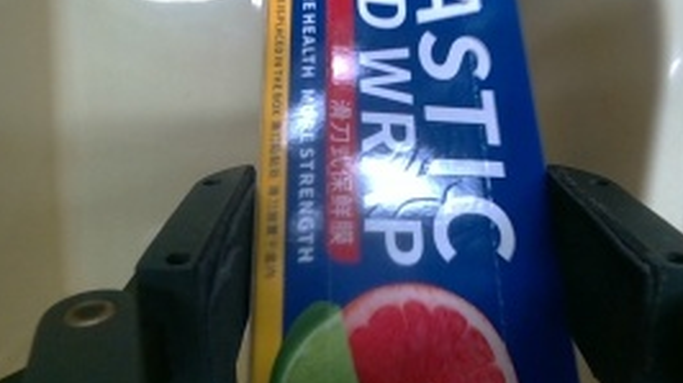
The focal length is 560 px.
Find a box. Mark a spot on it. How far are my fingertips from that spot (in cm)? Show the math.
Where the fingertips would meet: at (391, 209), depth ≈ 11.4 cm
Box: at (414, 358), depth ≈ 8.0 cm
Forward = object depth − fingertip depth = 8.0 − 11.4 = -3.4 cm
Right of the fingertips ≈ 0.0 cm
Down from the fingertips ≈ 1.9 cm
Straight-line distance = √(forward² + right² + down²) = √((-3.4)² + 0.0² + 1.9²) = 3.9 cm
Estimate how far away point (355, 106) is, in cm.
9.2
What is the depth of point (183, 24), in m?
0.220
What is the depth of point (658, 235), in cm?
7.5
